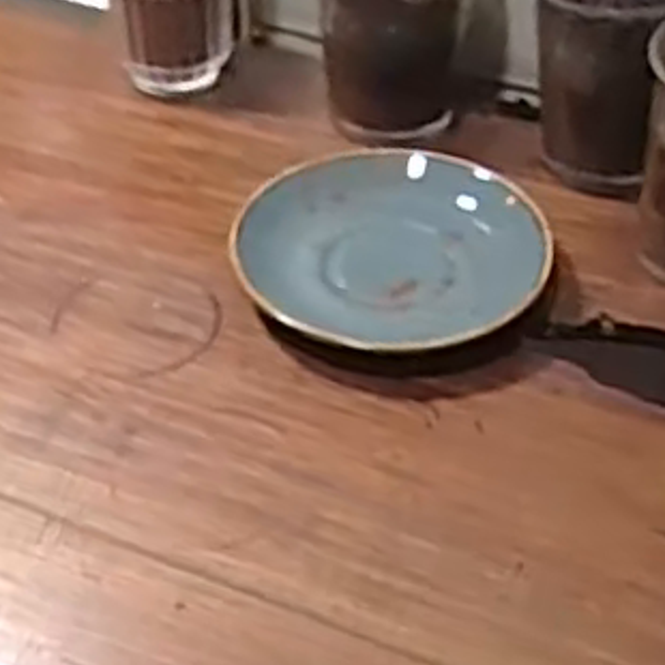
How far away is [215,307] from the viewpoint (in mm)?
576

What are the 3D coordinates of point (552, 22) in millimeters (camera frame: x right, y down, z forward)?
(101, -142, 603)

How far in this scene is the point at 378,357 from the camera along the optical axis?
0.557 metres

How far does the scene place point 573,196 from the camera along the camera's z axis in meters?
0.625

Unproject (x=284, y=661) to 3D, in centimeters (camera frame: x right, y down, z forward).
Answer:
(-1.7, 11.7, 43.9)

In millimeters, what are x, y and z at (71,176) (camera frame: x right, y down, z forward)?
(-135, -80, 658)

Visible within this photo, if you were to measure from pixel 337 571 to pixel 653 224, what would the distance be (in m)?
0.229

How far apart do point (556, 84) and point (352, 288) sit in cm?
14.2

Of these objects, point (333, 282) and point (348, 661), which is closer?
point (348, 661)

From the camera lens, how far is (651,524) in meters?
0.482

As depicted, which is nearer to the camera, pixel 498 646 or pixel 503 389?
pixel 498 646

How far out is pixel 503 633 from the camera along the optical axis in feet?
1.458

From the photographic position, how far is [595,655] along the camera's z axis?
0.438 meters

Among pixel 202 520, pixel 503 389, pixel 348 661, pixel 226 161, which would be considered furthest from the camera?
pixel 226 161

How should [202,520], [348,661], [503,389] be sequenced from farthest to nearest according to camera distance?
[503,389], [202,520], [348,661]

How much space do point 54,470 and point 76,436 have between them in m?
0.020

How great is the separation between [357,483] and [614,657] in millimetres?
122

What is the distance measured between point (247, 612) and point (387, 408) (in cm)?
11.9

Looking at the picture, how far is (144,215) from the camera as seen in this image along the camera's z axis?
0.631m

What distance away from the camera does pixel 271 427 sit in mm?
522

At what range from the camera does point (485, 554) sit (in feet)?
1.546

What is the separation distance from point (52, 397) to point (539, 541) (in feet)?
0.691

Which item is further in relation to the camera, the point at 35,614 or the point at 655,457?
the point at 655,457
